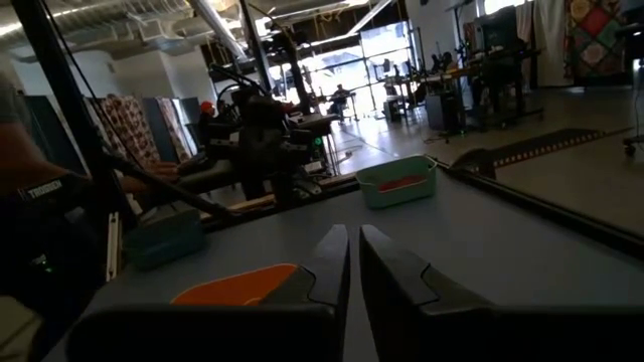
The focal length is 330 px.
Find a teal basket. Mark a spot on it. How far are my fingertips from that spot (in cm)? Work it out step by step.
Where the fingertips would meet: pixel (357, 238), depth ≈ 10.9 cm
Teal basket: pixel (413, 181), depth ≈ 68.7 cm
Ahead = object depth - fingertip depth = 68.7 - 10.9 = 57.8 cm
Right of the fingertips ≈ 17.4 cm
Down from the fingertips ≈ -2.2 cm
Total distance = sqrt(ahead^2 + right^2 + down^2) = sqrt(57.8^2 + 17.4^2 + (-2.2)^2) = 60.4 cm
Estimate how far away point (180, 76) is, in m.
4.665
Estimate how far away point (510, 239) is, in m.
0.436
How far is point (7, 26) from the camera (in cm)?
324.7
